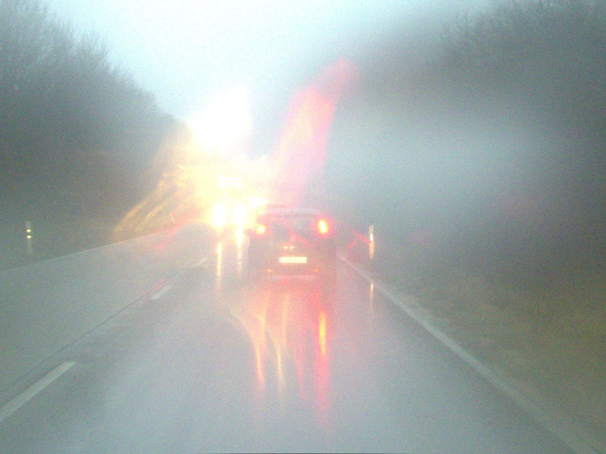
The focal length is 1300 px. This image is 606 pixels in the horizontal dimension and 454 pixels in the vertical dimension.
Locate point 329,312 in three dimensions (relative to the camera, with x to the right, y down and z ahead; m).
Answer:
(0.47, 1.53, 23.31)

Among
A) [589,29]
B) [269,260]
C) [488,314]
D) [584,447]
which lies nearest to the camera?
[584,447]

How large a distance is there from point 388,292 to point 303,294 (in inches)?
458

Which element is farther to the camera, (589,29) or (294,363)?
(589,29)

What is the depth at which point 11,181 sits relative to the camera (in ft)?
154

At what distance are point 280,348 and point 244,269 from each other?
5.12 feet

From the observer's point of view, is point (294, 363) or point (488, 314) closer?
point (488, 314)

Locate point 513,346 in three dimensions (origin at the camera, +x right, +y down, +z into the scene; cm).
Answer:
(231, 131, 1430)

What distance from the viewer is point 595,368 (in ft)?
37.5

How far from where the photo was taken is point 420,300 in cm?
2036

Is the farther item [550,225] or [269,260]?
[550,225]

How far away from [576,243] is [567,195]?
3.69 feet

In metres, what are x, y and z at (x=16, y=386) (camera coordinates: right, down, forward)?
(-2.40, 1.33, 10.86)

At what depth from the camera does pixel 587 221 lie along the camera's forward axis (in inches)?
1167

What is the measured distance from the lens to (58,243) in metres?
34.6

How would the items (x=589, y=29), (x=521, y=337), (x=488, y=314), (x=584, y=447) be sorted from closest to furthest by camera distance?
1. (x=584, y=447)
2. (x=521, y=337)
3. (x=488, y=314)
4. (x=589, y=29)

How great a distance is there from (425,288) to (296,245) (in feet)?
8.18

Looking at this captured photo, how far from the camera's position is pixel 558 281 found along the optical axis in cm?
3076

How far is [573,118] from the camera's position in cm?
3315

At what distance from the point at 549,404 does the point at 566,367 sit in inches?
64.3

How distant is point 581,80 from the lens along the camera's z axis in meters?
35.1

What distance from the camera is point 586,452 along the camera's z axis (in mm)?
8270

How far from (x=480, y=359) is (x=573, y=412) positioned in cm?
351
